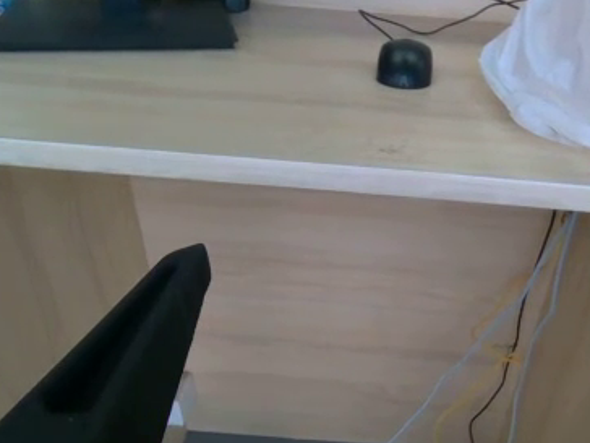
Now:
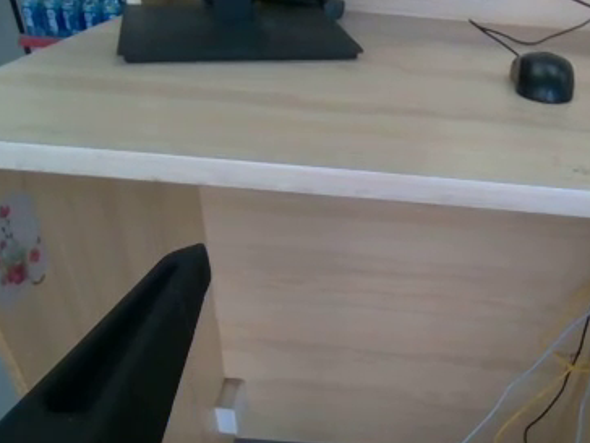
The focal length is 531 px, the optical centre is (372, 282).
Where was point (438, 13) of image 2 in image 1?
[336, 4]
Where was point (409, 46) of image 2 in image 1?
[295, 36]
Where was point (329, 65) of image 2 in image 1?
[201, 55]
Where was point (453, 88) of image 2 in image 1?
[312, 75]
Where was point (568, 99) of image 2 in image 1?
[425, 85]
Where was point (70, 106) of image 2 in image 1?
out of view
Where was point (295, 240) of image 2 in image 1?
[225, 232]
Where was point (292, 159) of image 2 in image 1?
[104, 142]
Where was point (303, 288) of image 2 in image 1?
[238, 279]
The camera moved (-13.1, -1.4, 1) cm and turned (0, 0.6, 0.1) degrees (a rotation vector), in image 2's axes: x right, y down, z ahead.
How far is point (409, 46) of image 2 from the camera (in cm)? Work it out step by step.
Match in image 1: (295, 36)
Lens distortion: small
With the camera's turn undone = (295, 36) rotated by (0, -0.6, -0.1) degrees = (289, 36)
Disparity in x = 289 - 409 = -120 px
Pixels from centre = 289 - 372 = -83 px
Depth = (focal length * move right - pixels from centre * move ahead) / disparity = (531 * (-13.1) - (-83) * 1) / (-120) = (-6956.1 - (-83)) / (-120) = -6873.1 / (-120) = 57.3 cm
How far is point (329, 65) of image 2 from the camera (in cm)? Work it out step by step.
Match in image 1: (201, 55)
Lens distortion: small
With the camera's turn undone = (201, 55) rotated by (0, -0.6, -0.1) degrees = (194, 55)
Disparity in x = 194 - 329 = -135 px
Pixels from centre = 194 - 372 = -178 px
Depth = (focal length * move right - pixels from centre * move ahead) / disparity = (531 * (-13.1) - (-178) * 1) / (-135) = (-6956.1 - (-178)) / (-135) = -6778.1 / (-135) = 50.2 cm
